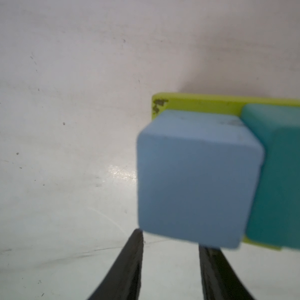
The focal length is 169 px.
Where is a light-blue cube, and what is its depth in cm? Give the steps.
Pixel: (195, 182)
Edges: (137, 172), (257, 185)
Span in pixels = √((257 - 137)² + (185 - 172)²) = 121 px
Actual span ≈ 2.9 cm
Distance from the camera = focal length · actual span / span in pixels = 169 · 2.9 / 121 = 4.1 cm
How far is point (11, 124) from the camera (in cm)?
14.1
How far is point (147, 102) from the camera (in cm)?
11.4
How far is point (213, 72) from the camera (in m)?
0.100
